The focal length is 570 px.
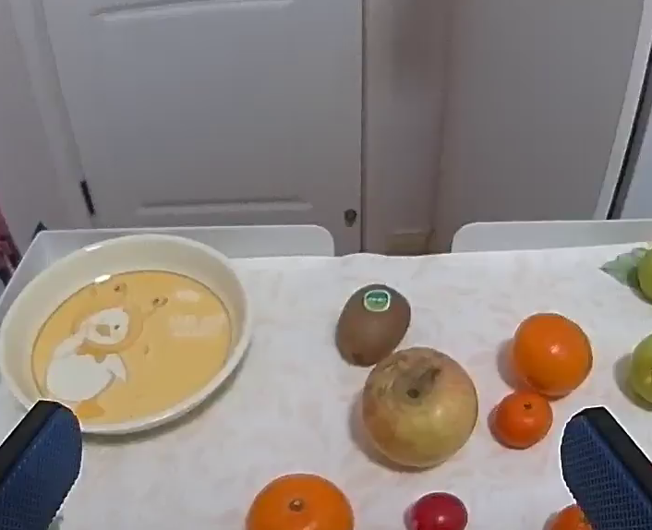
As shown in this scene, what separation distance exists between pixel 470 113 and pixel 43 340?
0.895 meters

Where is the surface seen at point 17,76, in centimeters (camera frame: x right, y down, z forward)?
(-71.6, -43.2, 112.4)

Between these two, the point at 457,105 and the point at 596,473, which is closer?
the point at 596,473

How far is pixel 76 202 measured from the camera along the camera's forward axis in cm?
143.4

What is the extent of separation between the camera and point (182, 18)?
1.144m

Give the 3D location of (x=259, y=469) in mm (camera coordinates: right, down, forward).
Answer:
(-42, 128, 338)

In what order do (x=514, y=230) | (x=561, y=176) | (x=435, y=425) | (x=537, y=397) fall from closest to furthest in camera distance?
(x=435, y=425), (x=537, y=397), (x=514, y=230), (x=561, y=176)

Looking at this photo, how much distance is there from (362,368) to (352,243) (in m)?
1.184

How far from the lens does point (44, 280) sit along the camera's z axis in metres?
0.426

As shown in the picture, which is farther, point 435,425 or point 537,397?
point 537,397

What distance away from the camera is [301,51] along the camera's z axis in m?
1.205

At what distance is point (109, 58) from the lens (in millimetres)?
1193

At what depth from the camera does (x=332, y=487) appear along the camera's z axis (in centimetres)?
29.1

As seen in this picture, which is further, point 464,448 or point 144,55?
point 144,55

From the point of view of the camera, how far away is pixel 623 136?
0.490m

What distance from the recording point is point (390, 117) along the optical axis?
51.81 inches

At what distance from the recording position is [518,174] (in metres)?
0.804

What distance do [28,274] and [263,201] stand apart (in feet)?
3.484

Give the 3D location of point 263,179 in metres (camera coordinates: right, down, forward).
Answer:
(-0.159, -0.218, 1.435)

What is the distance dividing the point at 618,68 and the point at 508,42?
0.348 meters

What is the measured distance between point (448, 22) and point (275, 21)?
14.97 inches

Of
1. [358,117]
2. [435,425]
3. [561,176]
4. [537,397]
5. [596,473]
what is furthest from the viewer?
[358,117]

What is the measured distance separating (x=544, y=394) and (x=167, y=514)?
0.860ft
